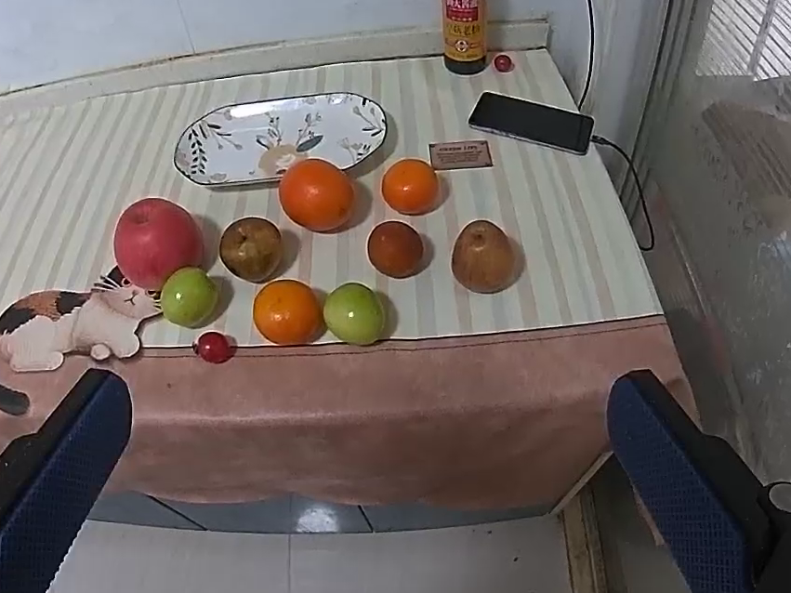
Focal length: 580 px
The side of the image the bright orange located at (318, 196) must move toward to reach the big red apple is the left.
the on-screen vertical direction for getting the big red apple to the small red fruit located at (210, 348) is down
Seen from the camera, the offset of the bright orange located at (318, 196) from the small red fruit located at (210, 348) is 9.8 centimetres right, 14.6 centimetres up and 7.7 centimetres forward.
